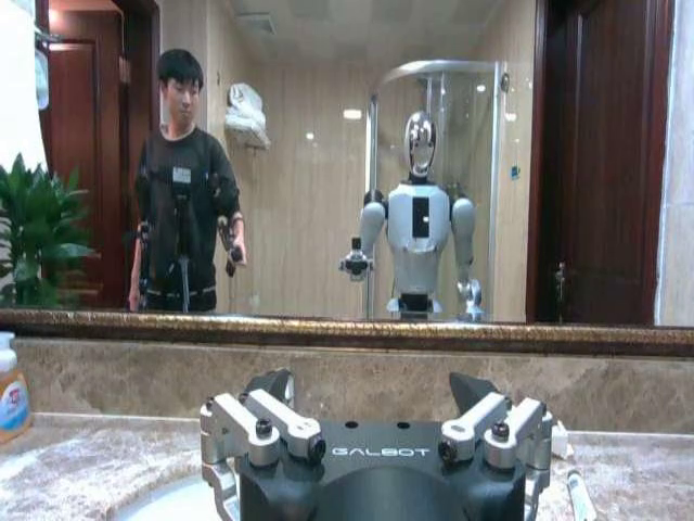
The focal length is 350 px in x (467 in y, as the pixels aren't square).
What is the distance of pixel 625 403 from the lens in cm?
47.2

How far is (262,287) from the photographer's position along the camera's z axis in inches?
59.23

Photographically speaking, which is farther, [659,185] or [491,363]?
[659,185]

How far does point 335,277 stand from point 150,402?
1.064 metres

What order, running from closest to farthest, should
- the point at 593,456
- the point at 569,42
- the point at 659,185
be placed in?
the point at 593,456 < the point at 659,185 < the point at 569,42

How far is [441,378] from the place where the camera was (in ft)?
1.561

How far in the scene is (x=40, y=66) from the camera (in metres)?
1.131

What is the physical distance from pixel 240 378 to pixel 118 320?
17.4 cm

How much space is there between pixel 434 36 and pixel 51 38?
180.8 cm

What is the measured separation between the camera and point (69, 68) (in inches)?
66.56

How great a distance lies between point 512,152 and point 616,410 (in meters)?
0.869

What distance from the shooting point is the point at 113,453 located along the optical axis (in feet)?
1.323

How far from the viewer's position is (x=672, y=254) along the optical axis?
0.648 metres

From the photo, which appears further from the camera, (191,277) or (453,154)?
(453,154)

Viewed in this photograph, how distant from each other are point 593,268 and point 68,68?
7.362 feet

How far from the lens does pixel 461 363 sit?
47.8cm

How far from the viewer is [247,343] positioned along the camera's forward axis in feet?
1.566

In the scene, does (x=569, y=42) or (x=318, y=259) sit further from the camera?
(x=318, y=259)

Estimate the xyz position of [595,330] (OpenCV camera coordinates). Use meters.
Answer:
(0.329, 0.066, 0.474)

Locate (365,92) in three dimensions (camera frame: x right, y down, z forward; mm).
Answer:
(61, -585, 1591)

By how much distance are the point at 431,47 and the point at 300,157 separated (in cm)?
71.1

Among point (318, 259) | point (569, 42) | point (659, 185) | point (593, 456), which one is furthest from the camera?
point (318, 259)

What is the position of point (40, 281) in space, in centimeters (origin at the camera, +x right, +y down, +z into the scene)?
(-51.6, 2.0, 58.1)
